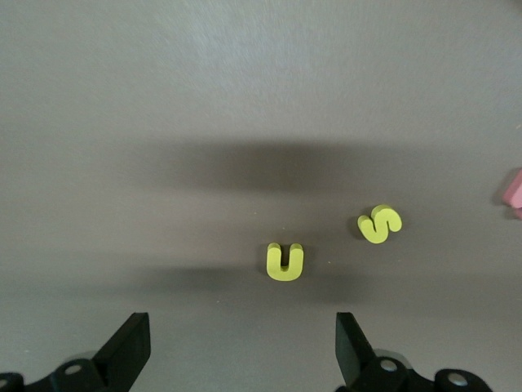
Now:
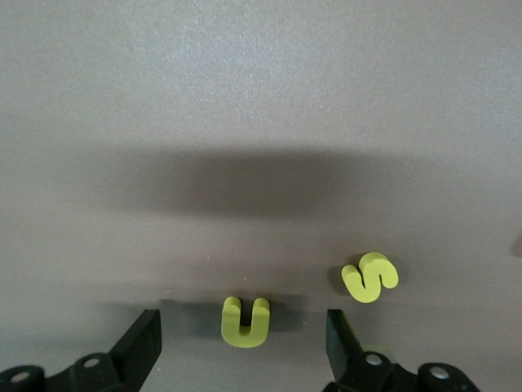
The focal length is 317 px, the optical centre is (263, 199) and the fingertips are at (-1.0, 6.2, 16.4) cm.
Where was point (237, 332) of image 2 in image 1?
[279, 268]
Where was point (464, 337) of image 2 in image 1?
[456, 269]
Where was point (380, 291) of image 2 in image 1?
[388, 234]
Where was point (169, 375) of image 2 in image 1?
[224, 307]
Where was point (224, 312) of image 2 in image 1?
[269, 254]
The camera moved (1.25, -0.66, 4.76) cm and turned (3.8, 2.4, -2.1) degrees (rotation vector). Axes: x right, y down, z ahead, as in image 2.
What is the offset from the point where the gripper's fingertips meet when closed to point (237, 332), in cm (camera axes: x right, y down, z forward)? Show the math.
Same point in image 1: (279, 268)
Lens distortion: small
Without the rotation = (279, 268) rotated by (-3.8, -2.4, 2.1) degrees = (263, 291)
Parallax in y = 291 - 332 = -41 px
Pixels from centre = 291 - 199 = 92 px
Depth = (focal length * move down - pixels from centre * move ahead) / parallax = (317 * (-0.66) - 92 * 4.76) / (-41) = (-209.22 - 437.92) / (-41) = -647.14 / (-41) = 15.8 cm
Right of the camera = (x - centre x) * depth / focal length = (237 - 263) * 15.8 / 317 = -1.3 cm
Down from the camera = (y - centre y) * depth / focal length = (332 - 199) * 15.8 / 317 = 6.6 cm
Offset = (right, down, depth) - fingertips = (-1.3, 6.6, 15.8) - (-1.0, 6.2, 16.4) = (-0.3, 0.4, -0.6) cm
Would the fingertips close on that exact spot? yes
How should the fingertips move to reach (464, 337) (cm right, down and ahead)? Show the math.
Same point in image 1: (456, 269)
Lens distortion: small
Without the rotation = (456, 269) rotated by (-3.8, -2.4, 2.1) degrees = (438, 296)
Parallax in y = 296 - 337 = -41 px
Pixels from centre = 296 - 199 = 97 px
Depth = (focal length * move down - pixels from centre * move ahead) / parallax = (317 * (-0.66) - 97 * 4.76) / (-41) = (-209.22 - 461.72) / (-41) = -670.94 / (-41) = 16.4 cm
Right of the camera = (x - centre x) * depth / focal length = (464 - 263) * 16.4 / 317 = 10.4 cm
Down from the camera = (y - centre y) * depth / focal length = (337 - 199) * 16.4 / 317 = 7.1 cm
Offset = (right, down, depth) - fingertips = (10.4, 7.1, 16.4) - (-1.0, 6.2, 16.4) = (11.4, 0.9, 0.0) cm
Would the fingertips close on that exact spot? no
